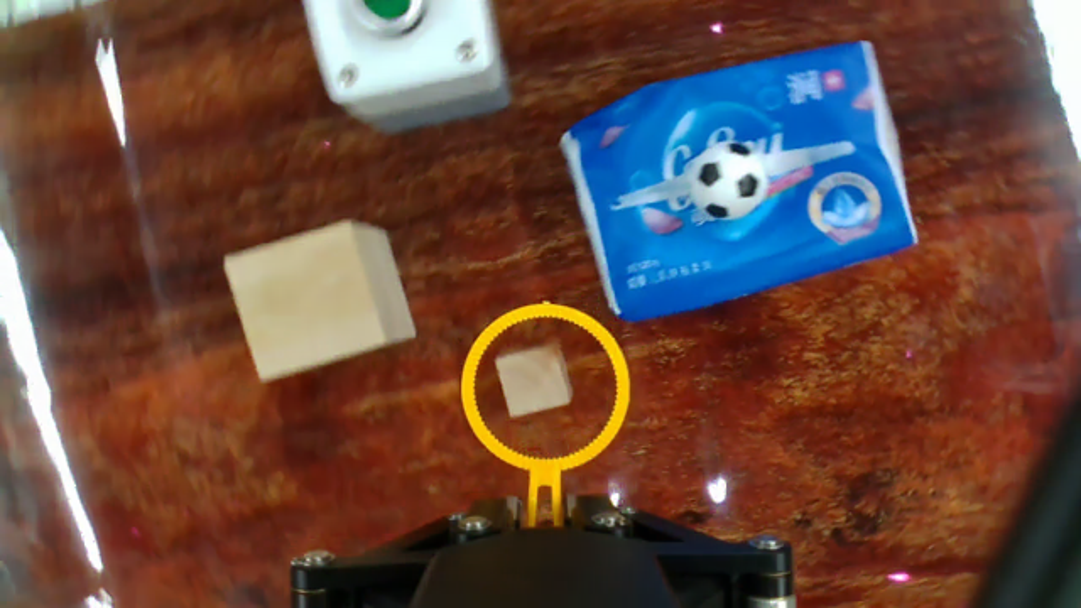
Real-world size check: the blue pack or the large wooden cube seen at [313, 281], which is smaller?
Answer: The large wooden cube
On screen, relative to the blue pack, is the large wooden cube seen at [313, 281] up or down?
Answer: Down
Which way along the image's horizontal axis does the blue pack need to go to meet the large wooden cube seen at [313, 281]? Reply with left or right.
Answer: Left
